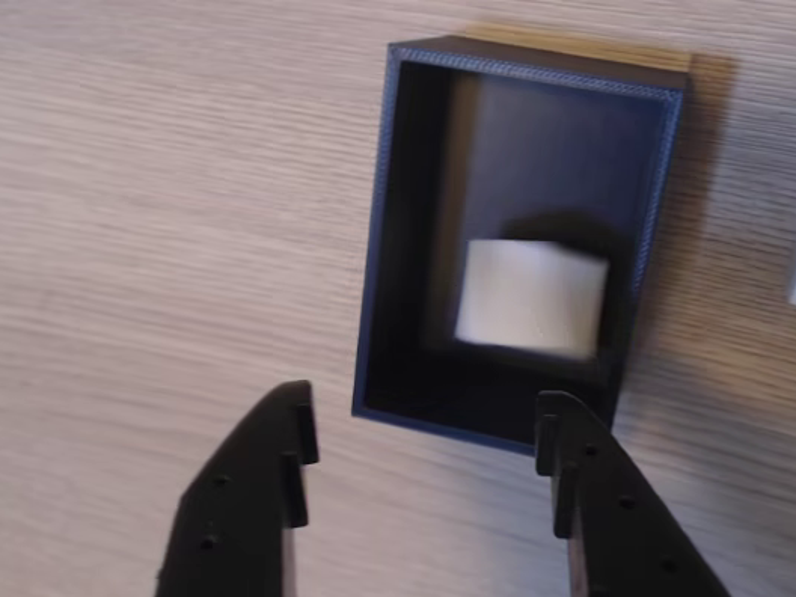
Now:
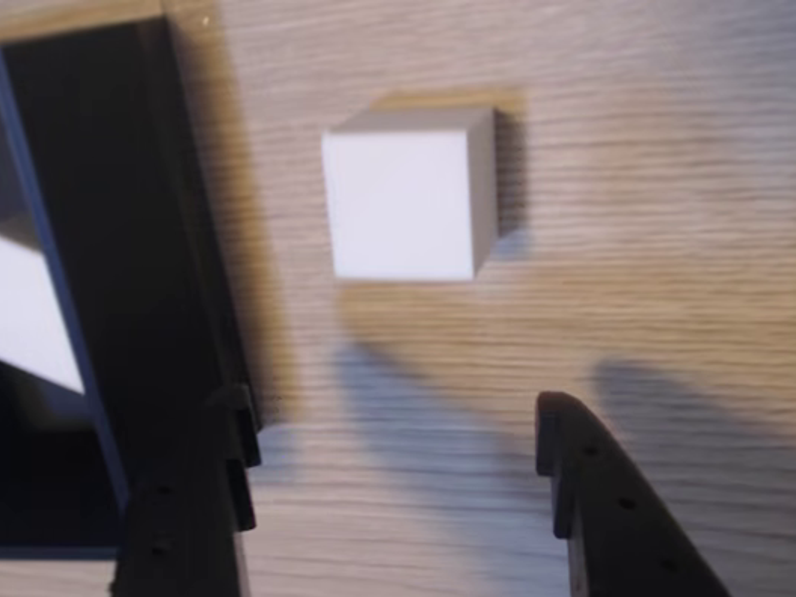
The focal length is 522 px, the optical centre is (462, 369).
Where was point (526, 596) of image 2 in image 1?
out of view
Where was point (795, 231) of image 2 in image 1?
out of view
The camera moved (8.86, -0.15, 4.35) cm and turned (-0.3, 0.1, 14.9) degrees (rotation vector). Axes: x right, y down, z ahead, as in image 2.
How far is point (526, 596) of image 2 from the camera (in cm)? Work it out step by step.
Same point in image 1: out of view, so can't triangulate
Estimated depth ≈ 17.5 cm
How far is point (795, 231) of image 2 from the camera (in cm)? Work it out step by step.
Same point in image 1: out of view, so can't triangulate
Estimated depth ≈ 13.9 cm
